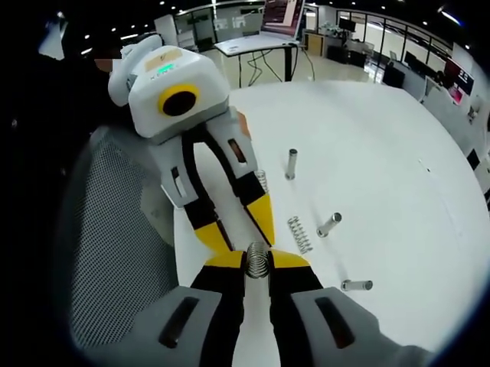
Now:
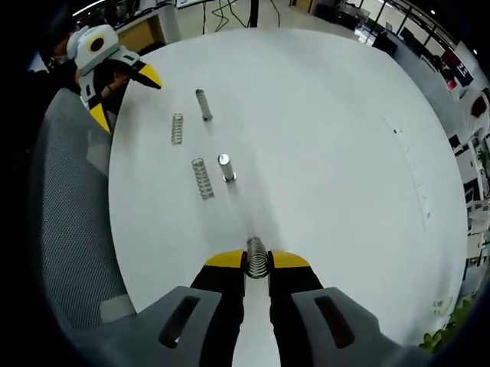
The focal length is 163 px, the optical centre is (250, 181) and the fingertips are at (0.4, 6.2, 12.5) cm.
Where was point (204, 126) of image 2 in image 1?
[288, 184]
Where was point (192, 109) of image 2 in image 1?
[271, 165]
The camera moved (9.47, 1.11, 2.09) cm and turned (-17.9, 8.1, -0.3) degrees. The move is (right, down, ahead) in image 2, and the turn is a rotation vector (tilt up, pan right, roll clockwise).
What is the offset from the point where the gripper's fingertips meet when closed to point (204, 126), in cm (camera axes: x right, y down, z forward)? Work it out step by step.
In image 1: (288, 184)
Lens distortion: too large to triangulate
Depth ≈ 23.3 cm
Right of the camera ≈ -7.2 cm
Down from the camera ≈ -8.5 cm
Offset = (right, down, depth) - fingertips = (-7.2, -8.5, 23.3) - (0.4, 6.2, 12.5) = (-7.6, -14.7, 10.8) cm
Between the fingers? no
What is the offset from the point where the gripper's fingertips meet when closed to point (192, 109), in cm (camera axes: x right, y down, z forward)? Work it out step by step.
In image 1: (271, 165)
Lens distortion: too large to triangulate
Depth ≈ 24.3 cm
Right of the camera ≈ -9.9 cm
Down from the camera ≈ -12.2 cm
Offset = (right, down, depth) - fingertips = (-9.9, -12.2, 24.3) - (0.4, 6.2, 12.5) = (-10.3, -18.4, 11.8) cm
Between the fingers? no
